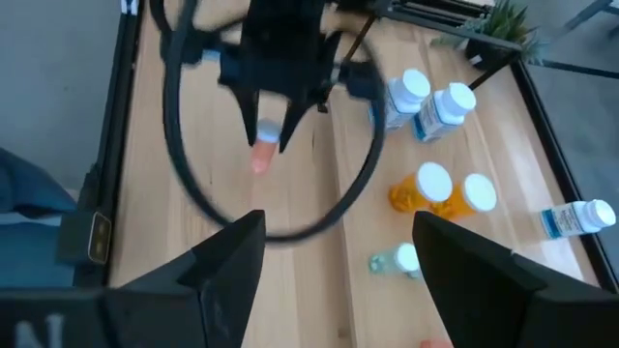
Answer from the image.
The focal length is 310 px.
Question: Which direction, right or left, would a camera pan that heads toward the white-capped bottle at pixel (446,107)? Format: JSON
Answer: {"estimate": "right"}

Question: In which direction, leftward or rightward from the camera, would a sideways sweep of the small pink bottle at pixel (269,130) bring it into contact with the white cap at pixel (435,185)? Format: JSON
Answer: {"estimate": "rightward"}

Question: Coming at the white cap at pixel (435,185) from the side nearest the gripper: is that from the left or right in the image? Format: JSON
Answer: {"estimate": "left"}

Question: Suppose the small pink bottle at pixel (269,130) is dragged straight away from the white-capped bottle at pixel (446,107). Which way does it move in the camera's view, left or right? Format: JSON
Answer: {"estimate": "left"}

